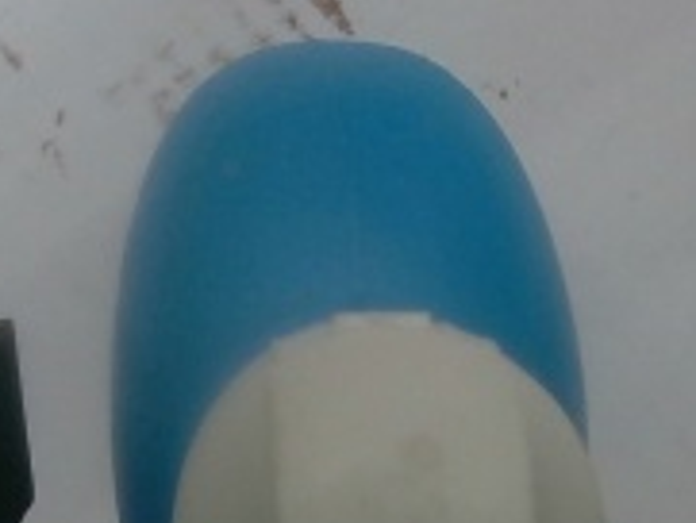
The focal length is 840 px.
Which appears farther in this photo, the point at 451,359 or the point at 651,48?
the point at 651,48

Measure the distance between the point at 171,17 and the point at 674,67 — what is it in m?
0.15

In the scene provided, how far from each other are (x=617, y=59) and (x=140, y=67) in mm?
142

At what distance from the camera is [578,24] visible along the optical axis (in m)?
0.26

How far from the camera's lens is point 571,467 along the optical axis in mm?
57

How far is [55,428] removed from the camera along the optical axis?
240mm

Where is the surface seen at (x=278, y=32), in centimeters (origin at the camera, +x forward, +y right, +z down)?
(24.8, -2.1, -6.7)

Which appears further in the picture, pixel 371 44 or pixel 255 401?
pixel 371 44

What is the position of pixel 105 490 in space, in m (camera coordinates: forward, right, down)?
(0.242, -0.072, 0.068)

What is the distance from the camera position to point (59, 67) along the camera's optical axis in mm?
242

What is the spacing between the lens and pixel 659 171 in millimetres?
260

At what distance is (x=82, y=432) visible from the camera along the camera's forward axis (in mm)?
241

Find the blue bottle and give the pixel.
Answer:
[348, 282]

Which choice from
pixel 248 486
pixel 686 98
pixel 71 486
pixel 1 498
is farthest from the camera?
pixel 686 98

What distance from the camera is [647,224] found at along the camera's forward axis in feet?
0.85

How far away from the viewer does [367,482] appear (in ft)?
0.18
